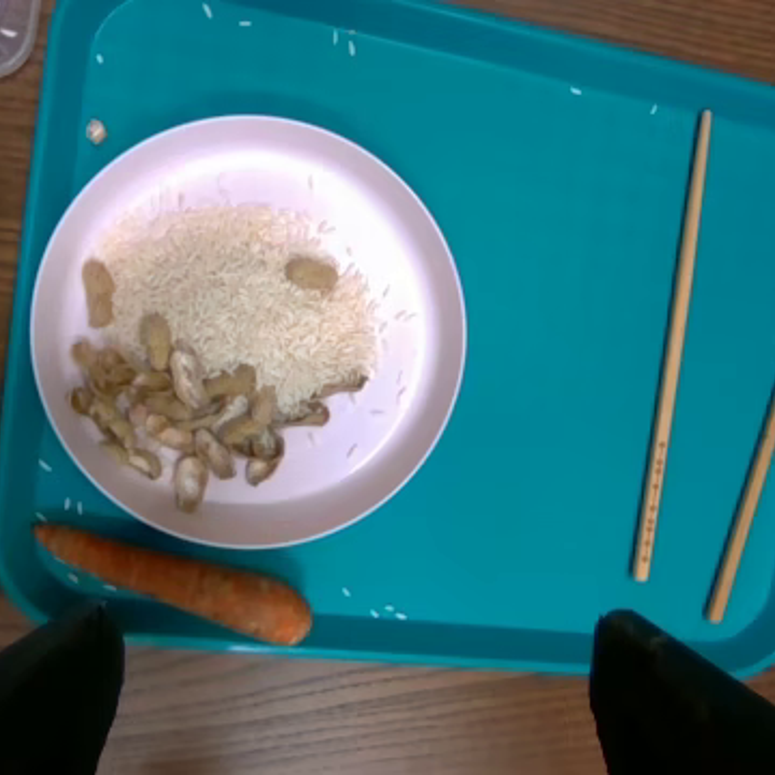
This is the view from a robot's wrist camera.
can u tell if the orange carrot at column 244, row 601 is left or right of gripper Left.
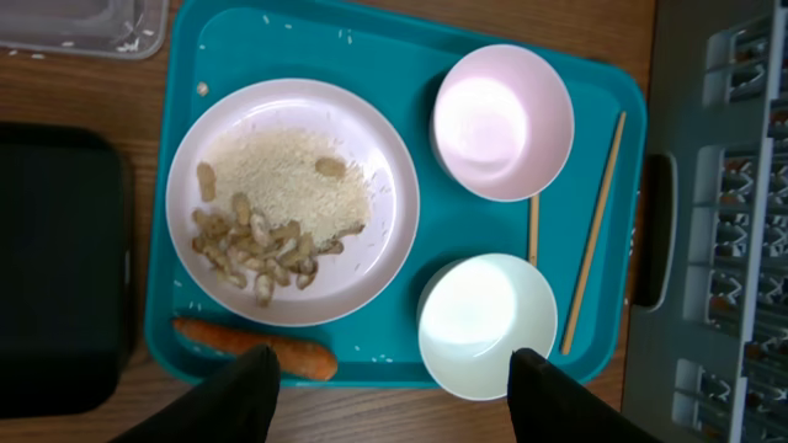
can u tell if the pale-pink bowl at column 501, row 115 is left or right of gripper Right.
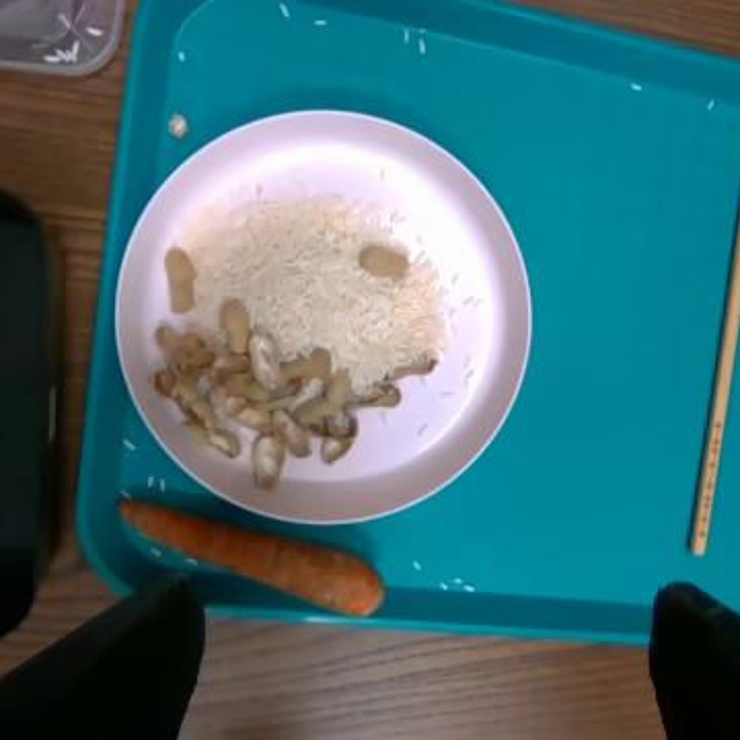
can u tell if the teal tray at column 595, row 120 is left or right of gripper Right.
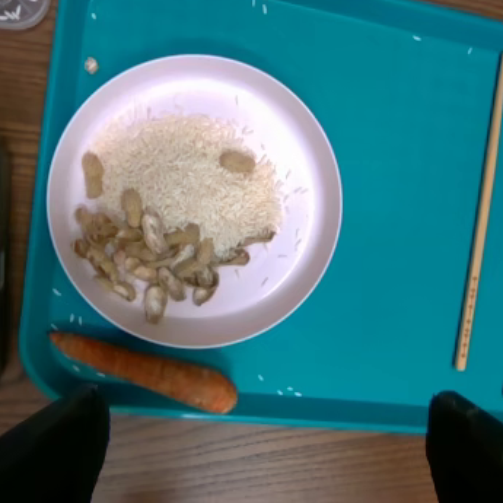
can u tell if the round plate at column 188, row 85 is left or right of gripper Left.
